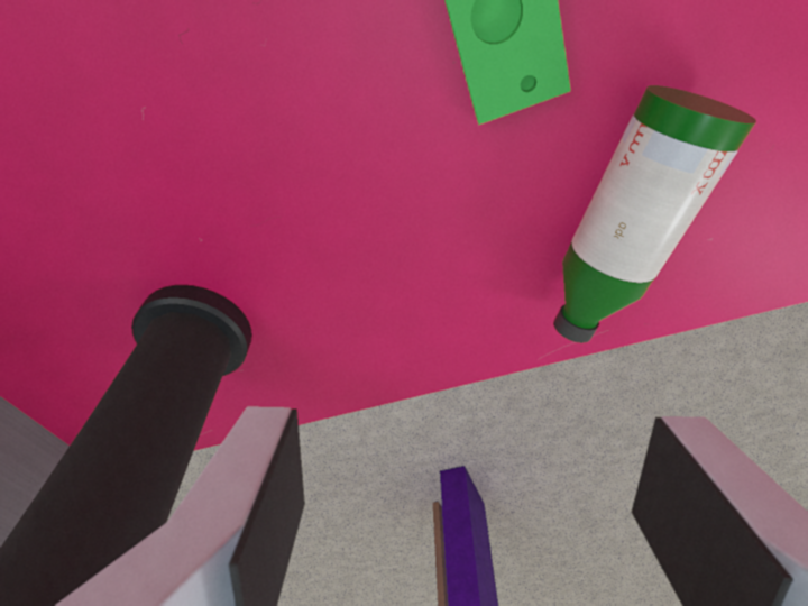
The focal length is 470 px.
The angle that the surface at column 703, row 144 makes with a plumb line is 80°.
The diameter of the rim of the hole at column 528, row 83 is 0.4 inches.
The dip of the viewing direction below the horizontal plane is 51°.
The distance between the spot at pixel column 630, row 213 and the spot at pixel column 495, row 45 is 4.7 inches.
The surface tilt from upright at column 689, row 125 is 59°.
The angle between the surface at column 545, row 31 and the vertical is 90°.
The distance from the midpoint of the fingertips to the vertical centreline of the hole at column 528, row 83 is 2.3 inches.
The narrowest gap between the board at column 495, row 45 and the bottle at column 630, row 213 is 1.5 inches.
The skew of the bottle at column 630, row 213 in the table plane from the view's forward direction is 11°.
